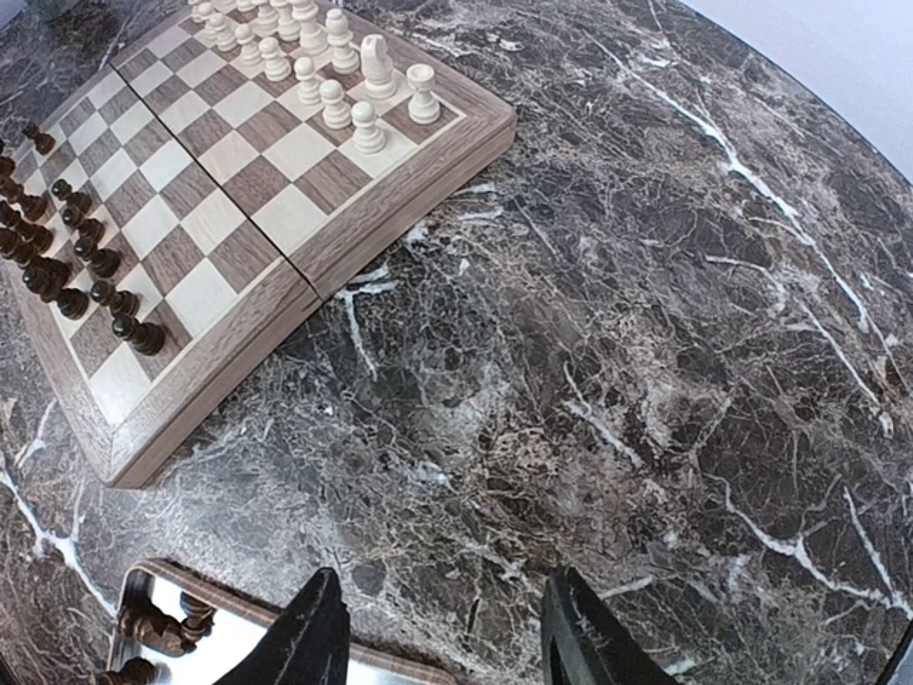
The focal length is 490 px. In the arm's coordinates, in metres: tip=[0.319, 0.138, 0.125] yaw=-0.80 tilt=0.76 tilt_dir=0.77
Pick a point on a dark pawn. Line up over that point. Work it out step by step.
Dark pawn: at (147, 336)
Where the gripper would land: (447, 542)
Gap right in the picture ≈ -0.138 m
Gap up in the picture ≈ 0.086 m
Picture right, in the arm's axes = (cos(yaw), sin(yaw)) = (cos(-0.80), sin(-0.80)) = (0.697, -0.717)
Picture up, in the arm's axes = (-sin(yaw), cos(yaw)) = (0.717, 0.697)
Move = gap right × picture right + gap up × picture up = -0.138 × (0.697, -0.717) + 0.086 × (0.717, 0.697) = (-0.035, 0.159) m
Goal = tip + move = (0.319, 0.138) + (-0.035, 0.159) = (0.284, 0.297) m
Length of the move = √((-0.035)² + 0.159²) = 0.163 m
Already lined up (within 0.02 m)? 0.163 ≥ 0.02, so no
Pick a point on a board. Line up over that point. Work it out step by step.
Board: at (243, 210)
Where the gripper would land: (447, 542)
Gap right in the picture ≈ -0.101 m
Gap up in the picture ≈ 0.157 m
Picture right, in the arm's axes = (cos(yaw), sin(yaw)) = (cos(-0.80), sin(-0.80)) = (0.697, -0.717)
Picture up, in the arm's axes = (-sin(yaw), cos(yaw)) = (0.717, 0.697)
Move = gap right × picture right + gap up × picture up = -0.101 × (0.697, -0.717) + 0.157 × (0.717, 0.697) = (0.042, 0.182) m
Goal = tip + move = (0.319, 0.138) + (0.042, 0.182) = (0.361, 0.320) m
Length of the move = √(0.042² + 0.182²) = 0.187 m
Already lined up (within 0.02 m)? 0.187 ≥ 0.02, so no
